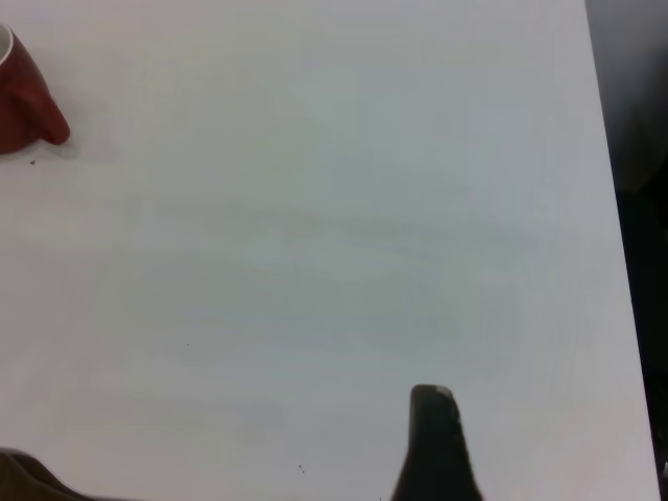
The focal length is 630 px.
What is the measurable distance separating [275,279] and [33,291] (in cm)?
19.0

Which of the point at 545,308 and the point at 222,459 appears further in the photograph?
the point at 545,308

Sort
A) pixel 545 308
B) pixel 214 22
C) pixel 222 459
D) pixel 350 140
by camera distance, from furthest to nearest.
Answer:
pixel 214 22
pixel 350 140
pixel 545 308
pixel 222 459

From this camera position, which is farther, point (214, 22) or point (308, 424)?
point (214, 22)

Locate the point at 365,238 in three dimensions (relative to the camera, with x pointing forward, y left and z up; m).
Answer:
(0.545, -0.032, 0.015)

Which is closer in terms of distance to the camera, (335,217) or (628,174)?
(335,217)

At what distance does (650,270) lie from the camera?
65.5 centimetres

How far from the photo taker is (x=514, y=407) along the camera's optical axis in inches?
18.86

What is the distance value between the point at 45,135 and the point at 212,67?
17.2 centimetres

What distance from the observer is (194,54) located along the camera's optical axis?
639 mm

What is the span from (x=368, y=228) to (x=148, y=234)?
0.614 ft

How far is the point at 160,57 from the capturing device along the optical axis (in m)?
0.64

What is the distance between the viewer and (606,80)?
3.502 feet

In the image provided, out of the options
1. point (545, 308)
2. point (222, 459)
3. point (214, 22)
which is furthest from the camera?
point (214, 22)

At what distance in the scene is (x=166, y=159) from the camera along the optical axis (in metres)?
0.57

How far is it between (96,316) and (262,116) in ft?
0.79

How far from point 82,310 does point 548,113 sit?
462 millimetres

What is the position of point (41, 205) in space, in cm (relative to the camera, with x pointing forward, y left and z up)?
(54.6, 24.5, 4.3)

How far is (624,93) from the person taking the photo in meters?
1.09

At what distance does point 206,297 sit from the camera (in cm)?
51.1

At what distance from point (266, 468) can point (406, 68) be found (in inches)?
16.12

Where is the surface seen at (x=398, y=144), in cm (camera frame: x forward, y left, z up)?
(59.6, -6.6, 10.5)

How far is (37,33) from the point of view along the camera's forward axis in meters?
0.64
